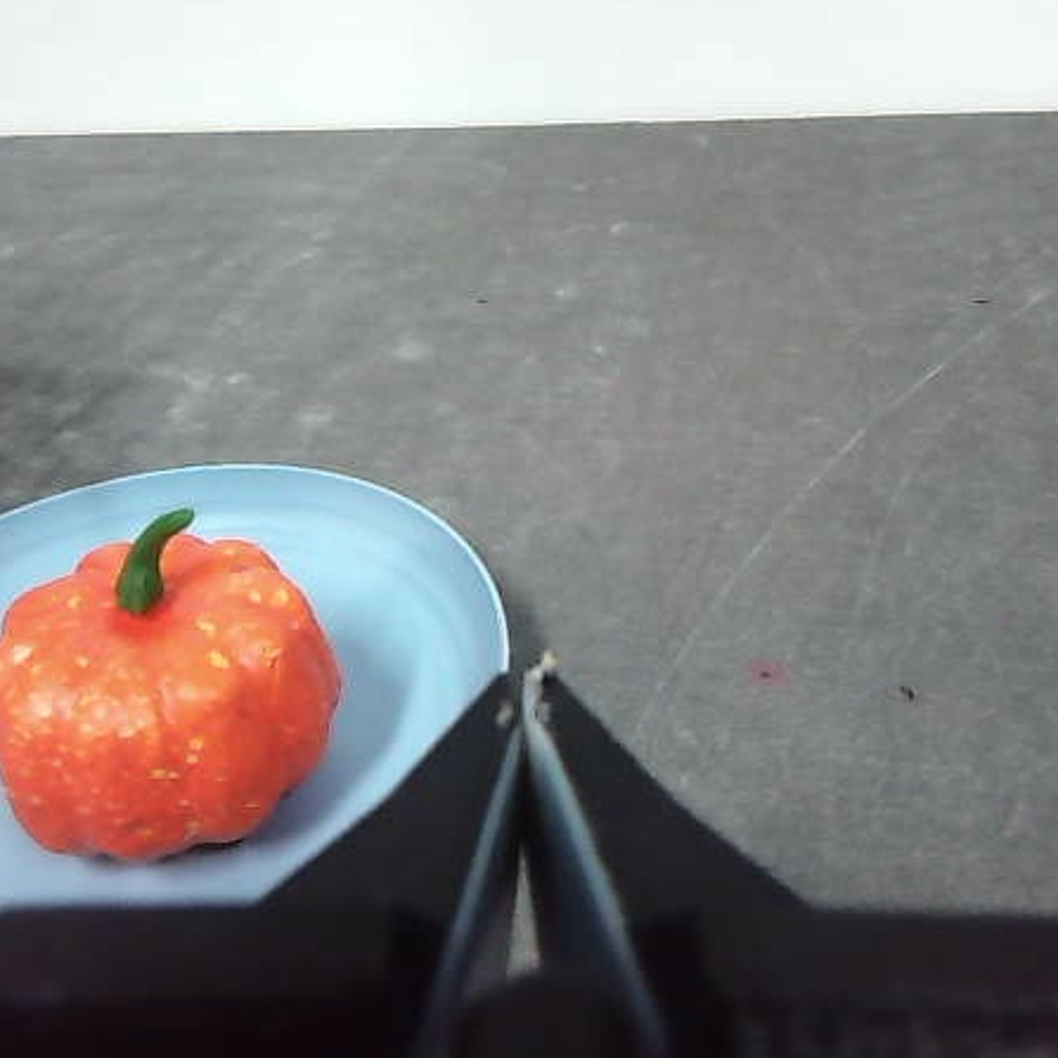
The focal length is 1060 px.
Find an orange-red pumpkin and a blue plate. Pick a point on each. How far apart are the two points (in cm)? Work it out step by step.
Orange-red pumpkin: pixel (159, 699), depth ≈ 22.6 cm
Blue plate: pixel (389, 569), depth ≈ 32.8 cm
Gap across the image ≈ 4.1 cm
Depth gap = 32.8 - 22.6 = 10.2 cm
Total distance = sqrt(gap across the image^2 + depth gap^2) = sqrt(4.1^2 + 10.2^2) = 11.0 cm
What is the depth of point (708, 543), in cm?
34.2
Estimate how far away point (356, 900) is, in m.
0.077
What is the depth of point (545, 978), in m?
0.071
